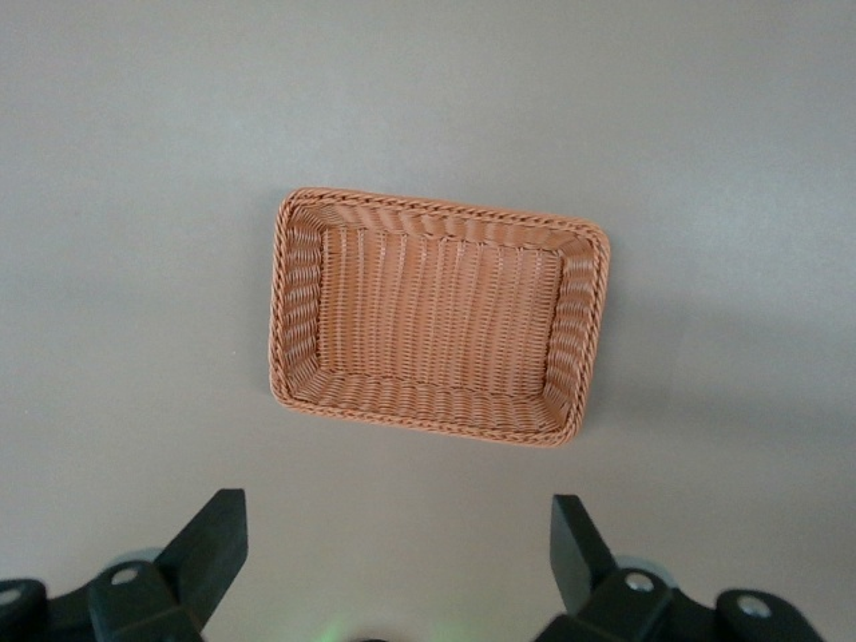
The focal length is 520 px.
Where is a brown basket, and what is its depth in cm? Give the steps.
Pixel: (425, 314)
Endpoints: (272, 296), (596, 337)
Size in pixels = √((596 - 272)² + (337 - 296)²) = 327 px
Actual size ≈ 34.4 cm
Depth = focal length · actual size / size in pixels = 520 · 34.4 / 327 = 54.7 cm
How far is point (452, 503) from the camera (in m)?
0.65
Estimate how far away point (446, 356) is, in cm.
61.3
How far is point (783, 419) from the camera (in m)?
0.60
